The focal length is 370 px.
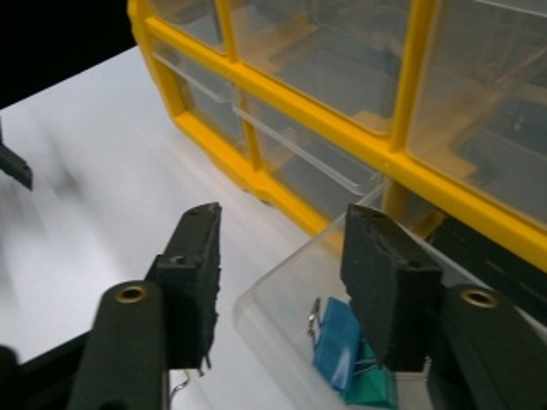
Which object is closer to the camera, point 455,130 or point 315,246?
point 455,130

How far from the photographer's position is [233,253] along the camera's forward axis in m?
0.284

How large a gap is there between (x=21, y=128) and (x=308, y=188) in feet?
1.261

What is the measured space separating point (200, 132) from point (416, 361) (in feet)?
0.982

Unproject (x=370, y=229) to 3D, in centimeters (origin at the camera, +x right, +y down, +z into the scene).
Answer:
(2.3, 0.6, 9.1)

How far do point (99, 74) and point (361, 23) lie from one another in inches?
17.92

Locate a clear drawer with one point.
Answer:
[286,291]

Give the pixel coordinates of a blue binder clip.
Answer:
(337, 333)

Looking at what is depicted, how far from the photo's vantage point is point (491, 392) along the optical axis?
5.3 centimetres

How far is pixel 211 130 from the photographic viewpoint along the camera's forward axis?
0.343 metres

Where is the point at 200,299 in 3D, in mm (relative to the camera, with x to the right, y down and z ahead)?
(-14, 18, 71)

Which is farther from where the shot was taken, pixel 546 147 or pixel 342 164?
pixel 342 164

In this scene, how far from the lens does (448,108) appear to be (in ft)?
0.432

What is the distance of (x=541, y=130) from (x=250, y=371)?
19.2 cm

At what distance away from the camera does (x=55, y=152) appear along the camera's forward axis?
15.46 inches

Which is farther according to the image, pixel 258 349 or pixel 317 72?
pixel 317 72

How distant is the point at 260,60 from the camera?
8.11 inches

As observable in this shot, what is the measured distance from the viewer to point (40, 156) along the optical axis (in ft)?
1.285

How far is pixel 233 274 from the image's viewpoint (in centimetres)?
27.2
